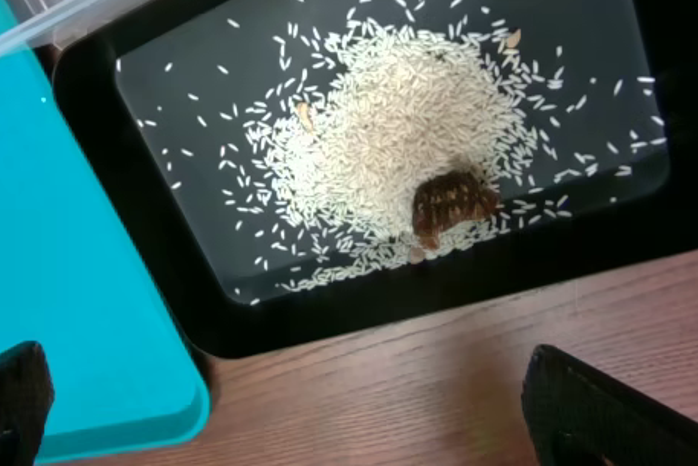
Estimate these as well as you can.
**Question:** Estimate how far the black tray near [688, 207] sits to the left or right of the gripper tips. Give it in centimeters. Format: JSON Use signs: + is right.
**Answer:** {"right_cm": 18.0}

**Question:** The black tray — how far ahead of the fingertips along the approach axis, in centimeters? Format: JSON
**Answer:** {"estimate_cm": 12.7}

